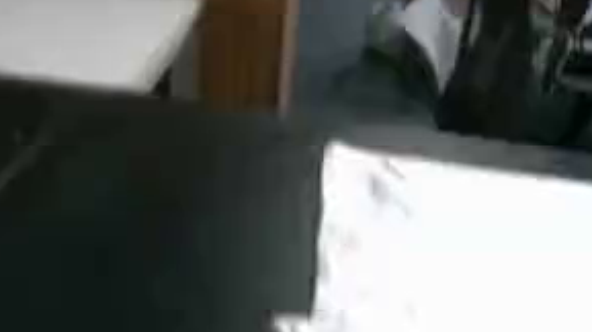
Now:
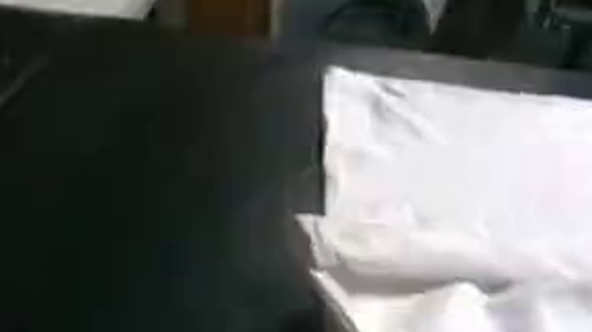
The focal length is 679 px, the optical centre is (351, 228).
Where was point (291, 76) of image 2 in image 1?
[293, 155]
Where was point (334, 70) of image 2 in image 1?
[335, 149]
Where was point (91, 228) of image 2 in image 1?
[85, 313]
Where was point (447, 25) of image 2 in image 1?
[454, 90]
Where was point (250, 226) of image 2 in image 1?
[244, 314]
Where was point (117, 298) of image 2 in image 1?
out of view
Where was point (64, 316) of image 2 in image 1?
out of view
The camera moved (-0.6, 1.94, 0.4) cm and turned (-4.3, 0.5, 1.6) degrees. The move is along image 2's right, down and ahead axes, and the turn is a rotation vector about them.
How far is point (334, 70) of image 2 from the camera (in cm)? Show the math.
Match in image 1: (335, 149)
Lens distortion: small
With the camera's turn undone = (335, 149) rotated by (4.3, -0.5, -1.6) degrees = (326, 97)
Disparity in y = 97 - 70 = 27 px
Pixels from centre = 97 - 228 = -131 px
Depth = (focal length · move down - pixels from centre · move ahead) / disparity = (679 · 1.94 - (-131) · 0.4) / 27 = (1317.26 - (-52.4)) / 27 = 1369.66 / 27 = 50.7 cm
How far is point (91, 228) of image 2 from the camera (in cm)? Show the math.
Match in image 1: (85, 313)
Lens distortion: small
With the camera's turn undone = (85, 313) rotated by (4.3, -0.5, -1.6) degrees = (82, 269)
Disparity in y = 269 - 228 = 41 px
Pixels from centre = 269 - 228 = 41 px
Depth = (focal length · move down - pixels from centre · move ahead) / disparity = (679 · 1.94 - 41 · 0.4) / 41 = (1317.26 - 16.4) / 41 = 1300.86 / 41 = 31.7 cm
